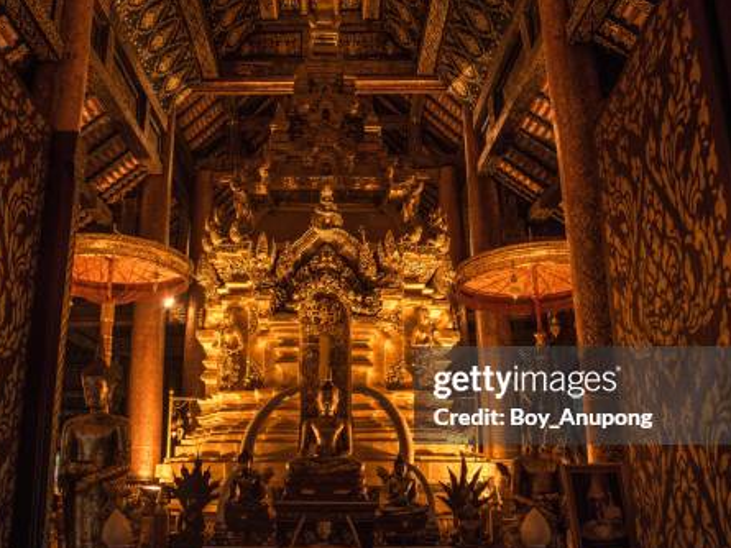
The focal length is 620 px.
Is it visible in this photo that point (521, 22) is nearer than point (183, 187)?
Yes

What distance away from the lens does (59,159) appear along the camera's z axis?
9.58ft

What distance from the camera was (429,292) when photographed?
1062 centimetres

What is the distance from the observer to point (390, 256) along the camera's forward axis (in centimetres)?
1066

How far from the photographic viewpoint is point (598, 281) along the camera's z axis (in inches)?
217

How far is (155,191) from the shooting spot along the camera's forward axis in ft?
37.0

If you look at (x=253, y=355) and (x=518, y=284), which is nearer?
(x=518, y=284)

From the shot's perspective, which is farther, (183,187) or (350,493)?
(183,187)

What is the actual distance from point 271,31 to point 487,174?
581 centimetres

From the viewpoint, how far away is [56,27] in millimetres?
6522

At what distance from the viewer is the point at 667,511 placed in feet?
7.90

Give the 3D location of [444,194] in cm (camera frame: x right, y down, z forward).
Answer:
(182, -186, 1470)

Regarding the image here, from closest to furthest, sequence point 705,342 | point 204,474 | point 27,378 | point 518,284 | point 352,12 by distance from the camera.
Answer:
1. point 705,342
2. point 27,378
3. point 204,474
4. point 518,284
5. point 352,12

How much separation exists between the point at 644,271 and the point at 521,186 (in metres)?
9.36

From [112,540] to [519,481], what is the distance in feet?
11.1

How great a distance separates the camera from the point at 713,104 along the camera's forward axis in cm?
196

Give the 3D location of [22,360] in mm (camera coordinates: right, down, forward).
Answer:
(-1494, 375, 2597)

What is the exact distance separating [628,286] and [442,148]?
1366cm

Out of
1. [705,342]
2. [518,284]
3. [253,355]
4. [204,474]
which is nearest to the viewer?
[705,342]

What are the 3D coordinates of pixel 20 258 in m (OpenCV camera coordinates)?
(-1.51, -0.07, 2.62)

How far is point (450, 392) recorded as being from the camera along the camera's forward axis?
9.56 m

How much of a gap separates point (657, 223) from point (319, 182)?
29.2ft

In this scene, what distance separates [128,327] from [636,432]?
1597 centimetres
